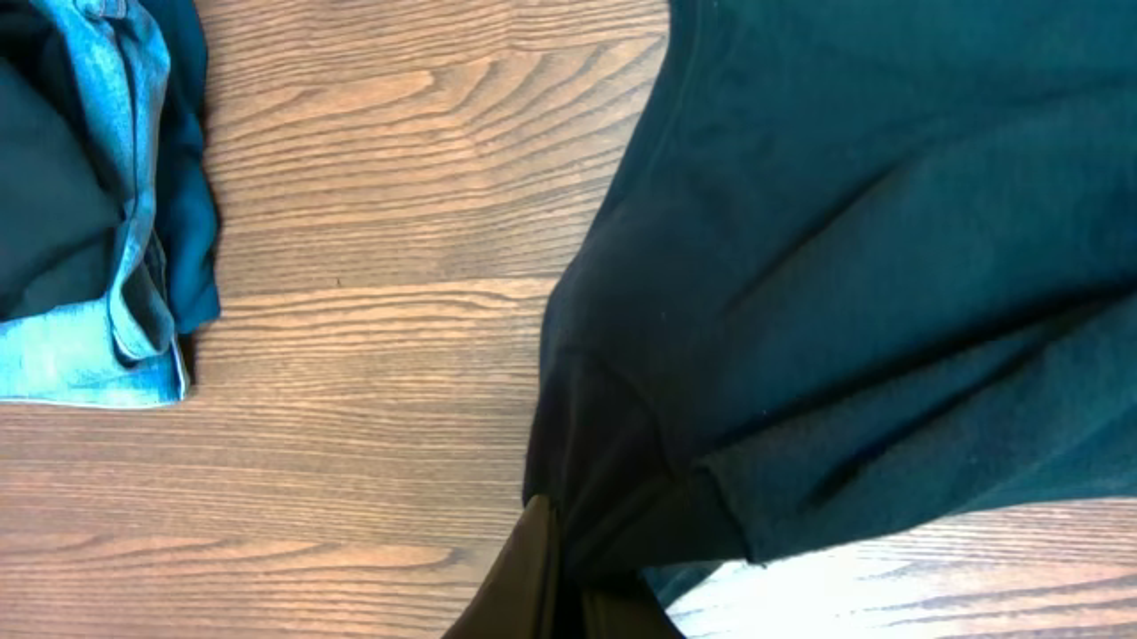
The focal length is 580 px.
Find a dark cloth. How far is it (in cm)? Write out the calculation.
Location: (61, 215)
Endpoints: (60, 39), (60, 304)
Size in pixels = 304 − 39 = 265 px
True size ≈ 12.9 cm
Distance from the camera = focal length × true size ÷ size in pixels = 580 × 12.9 ÷ 265 = 28.2 cm
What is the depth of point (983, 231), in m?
0.273
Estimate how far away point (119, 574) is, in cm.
40.4
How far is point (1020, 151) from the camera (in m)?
0.273
